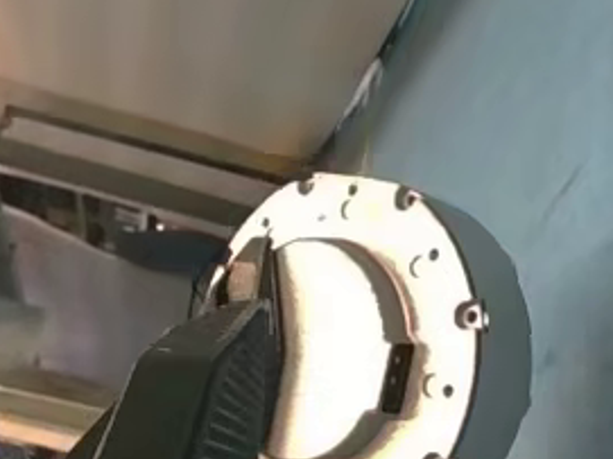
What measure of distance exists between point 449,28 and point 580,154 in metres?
0.288

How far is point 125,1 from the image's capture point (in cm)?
91.0

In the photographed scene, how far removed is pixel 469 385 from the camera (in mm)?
172

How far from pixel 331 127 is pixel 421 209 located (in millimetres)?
864

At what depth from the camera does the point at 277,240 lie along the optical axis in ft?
0.734

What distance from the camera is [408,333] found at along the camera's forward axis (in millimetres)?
186

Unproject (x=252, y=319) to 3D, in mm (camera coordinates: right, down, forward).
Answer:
(-6, 10, 94)

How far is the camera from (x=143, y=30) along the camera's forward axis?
944 mm

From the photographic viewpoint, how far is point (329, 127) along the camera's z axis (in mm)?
1049

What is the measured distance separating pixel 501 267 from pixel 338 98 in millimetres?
820

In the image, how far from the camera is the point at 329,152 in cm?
104.1

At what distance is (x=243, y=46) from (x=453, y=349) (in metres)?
0.800

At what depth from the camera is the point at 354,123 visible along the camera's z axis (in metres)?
0.913

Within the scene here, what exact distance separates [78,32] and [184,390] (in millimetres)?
944

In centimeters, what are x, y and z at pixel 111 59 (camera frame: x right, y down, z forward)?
(-21.3, -18.7, 99.6)

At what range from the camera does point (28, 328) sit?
1034 mm

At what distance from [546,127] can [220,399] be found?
1.050ft

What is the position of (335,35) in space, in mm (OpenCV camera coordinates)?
(31, -197, 904)
